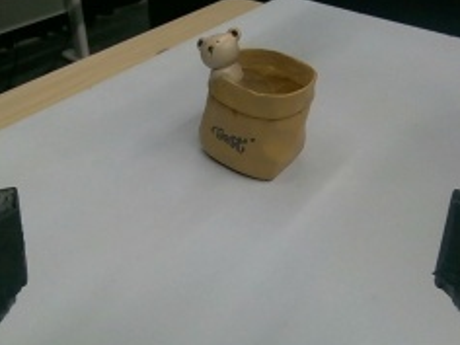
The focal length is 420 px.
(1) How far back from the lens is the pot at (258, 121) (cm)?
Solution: Around 29.8 cm
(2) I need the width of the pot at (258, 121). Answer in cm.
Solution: Around 7.5 cm
